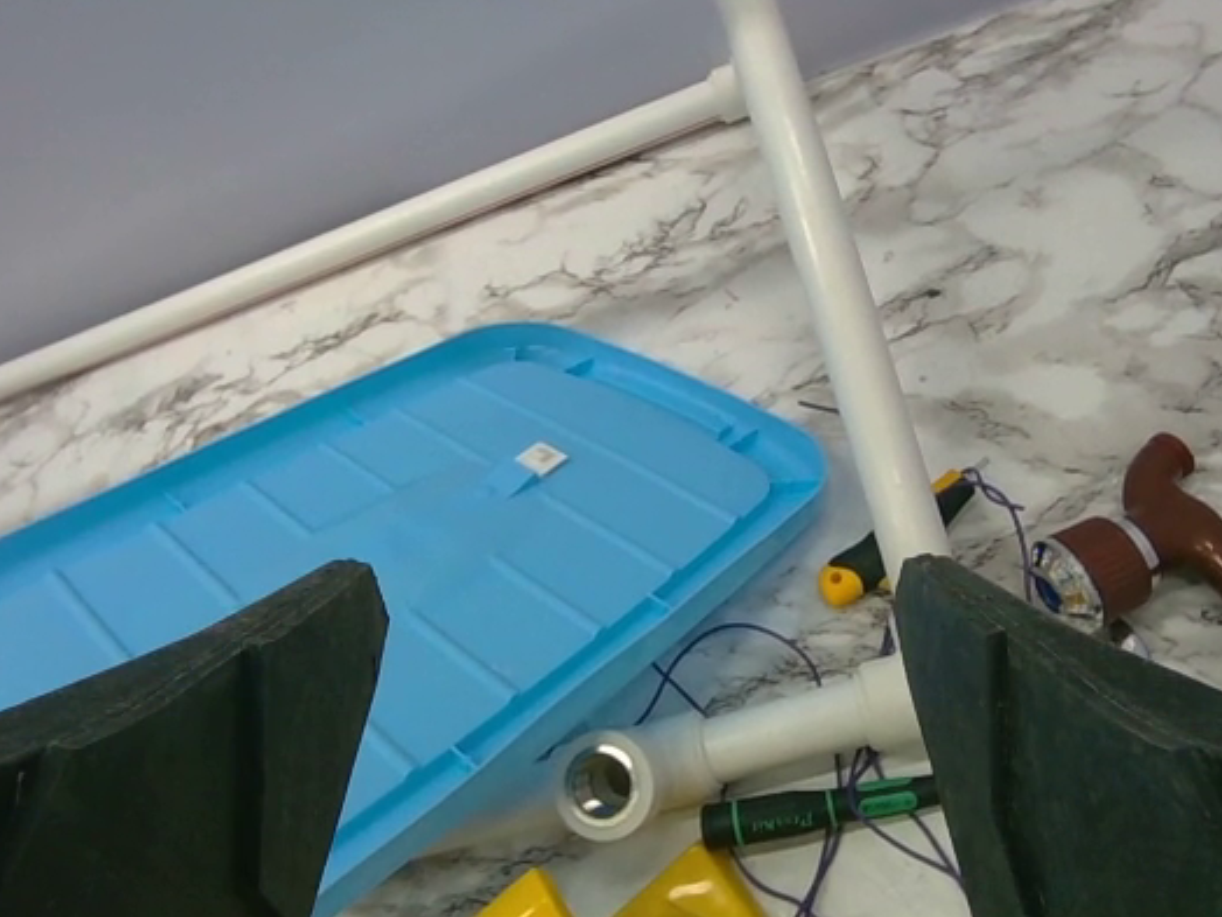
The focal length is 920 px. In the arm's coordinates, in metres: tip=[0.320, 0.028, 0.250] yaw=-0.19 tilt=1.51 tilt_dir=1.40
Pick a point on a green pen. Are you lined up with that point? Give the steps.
Green pen: pixel (745, 822)
Where the gripper would land if lowered straight down: (876, 878)
Gap right in the picture ~ -0.042 m
Gap up in the picture ~ 0.019 m
Picture right, in the arm's axes = (cos(yaw), sin(yaw)) = (cos(-0.19), sin(-0.19)) = (0.982, -0.189)
Picture up, in the arm's axes = (-sin(yaw), cos(yaw)) = (0.189, 0.982)
Move = gap right * picture right + gap up * picture up = -0.042 * (0.982, -0.189) + 0.019 * (0.189, 0.982) = (-0.038, 0.027) m
Target = tip + move = (0.320, 0.028) + (-0.038, 0.027) = (0.282, 0.055) m
Length of the move = sqrt((-0.038)**2 + 0.027**2) = 0.047 m
Lined up (within 0.02 m)? 0.047 >= 0.02, so no
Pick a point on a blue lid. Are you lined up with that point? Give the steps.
Blue lid: pixel (553, 500)
Where the gripper would land if lowered straight down: (876, 878)
Gap right in the picture ~ -0.109 m
Gap up in the picture ~ 0.151 m
Picture right, in the arm's axes = (cos(yaw), sin(yaw)) = (cos(-0.19), sin(-0.19)) = (0.982, -0.189)
Picture up, in the arm's axes = (-sin(yaw), cos(yaw)) = (0.189, 0.982)
Move = gap right * picture right + gap up * picture up = -0.109 * (0.982, -0.189) + 0.151 * (0.189, 0.982) = (-0.078, 0.169) m
Target = tip + move = (0.320, 0.028) + (-0.078, 0.169) = (0.242, 0.197) m
Length of the move = sqrt((-0.078)**2 + 0.169**2) = 0.186 m
Lined up (within 0.02 m)? 0.186 >= 0.02, so no
